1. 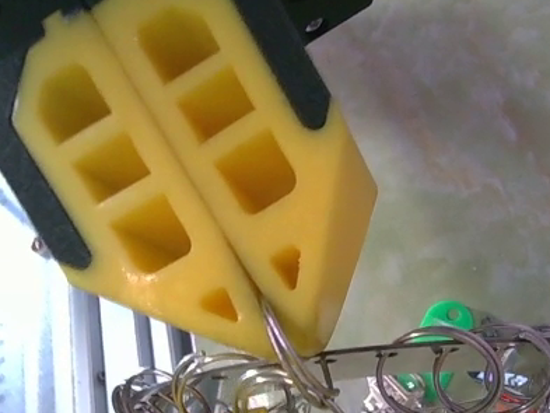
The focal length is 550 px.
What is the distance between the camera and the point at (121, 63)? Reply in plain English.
The range from the camera to the point at (121, 63) is 86 millimeters.
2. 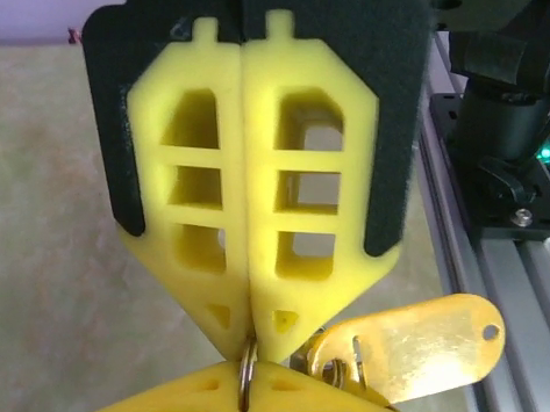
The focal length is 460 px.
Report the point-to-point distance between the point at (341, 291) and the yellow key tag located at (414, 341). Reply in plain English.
The point at (341, 291) and the yellow key tag located at (414, 341) sit about 37 millimeters from each other.
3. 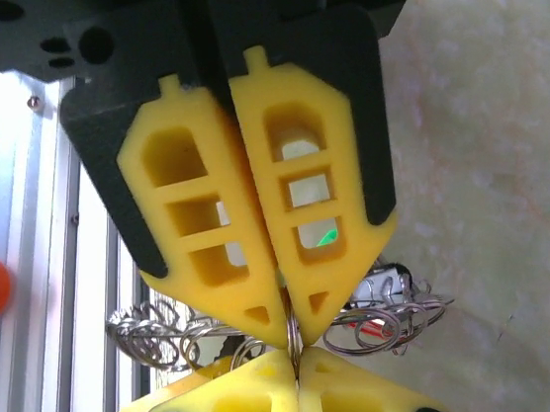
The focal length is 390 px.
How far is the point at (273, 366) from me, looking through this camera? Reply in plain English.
In camera coordinates, the point at (273, 366) has a depth of 80 millimeters.
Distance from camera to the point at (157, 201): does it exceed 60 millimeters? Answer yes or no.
Yes.
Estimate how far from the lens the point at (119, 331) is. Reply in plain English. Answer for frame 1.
The distance between the lens and the point at (119, 331) is 306 millimeters.
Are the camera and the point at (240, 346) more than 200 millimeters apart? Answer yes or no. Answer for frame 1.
No.
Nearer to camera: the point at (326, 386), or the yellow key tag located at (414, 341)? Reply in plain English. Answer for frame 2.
The point at (326, 386) and the yellow key tag located at (414, 341) differ in depth, and the closer of them is the point at (326, 386).
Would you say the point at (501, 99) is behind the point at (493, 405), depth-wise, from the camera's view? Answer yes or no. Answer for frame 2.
Yes.
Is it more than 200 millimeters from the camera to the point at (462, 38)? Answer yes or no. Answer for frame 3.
Yes.
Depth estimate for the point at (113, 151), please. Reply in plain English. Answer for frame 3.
The distance from the camera to the point at (113, 151) is 69 millimeters.
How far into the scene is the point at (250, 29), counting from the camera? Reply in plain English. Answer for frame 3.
Along the camera's viewing axis, the point at (250, 29) is 61 millimeters out.
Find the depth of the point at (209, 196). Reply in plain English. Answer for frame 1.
The z-distance from the camera to the point at (209, 196) is 84 millimeters.
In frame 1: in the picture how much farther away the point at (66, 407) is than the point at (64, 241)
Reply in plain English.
The depth offset of the point at (66, 407) relative to the point at (64, 241) is 206 millimeters.
